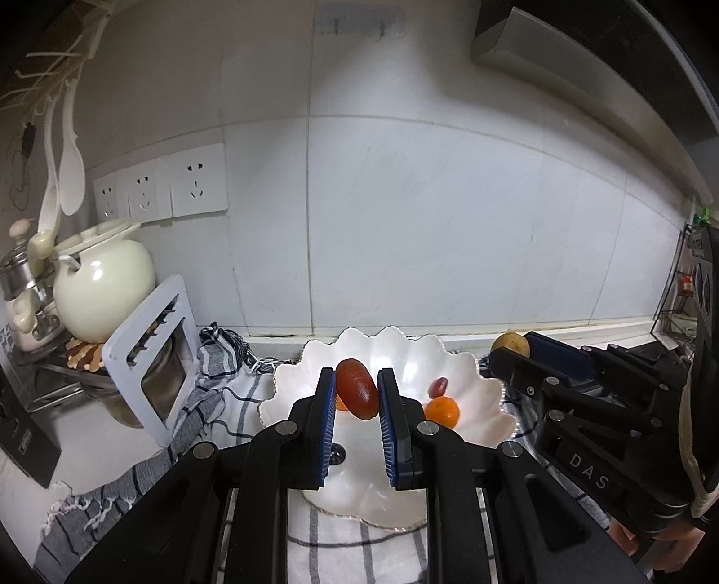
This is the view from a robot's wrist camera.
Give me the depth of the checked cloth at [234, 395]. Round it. around 14 inches
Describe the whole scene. A kitchen counter against a pale tiled wall is partly covered by a checked cloth, with a scalloped dish holding small round and oval items on top. Two black grippers reach in, each holding something. On the left are a cream pot, hanging utensils and wall sockets.
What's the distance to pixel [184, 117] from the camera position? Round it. around 10 inches
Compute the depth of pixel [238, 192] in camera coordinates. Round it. around 12 inches
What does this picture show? A black gripper holds a reddish oval fruit over a white scalloped dish on a kitchen counter.
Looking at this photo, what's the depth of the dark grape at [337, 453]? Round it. around 11 inches
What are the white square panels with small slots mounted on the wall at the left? Electrical sockets
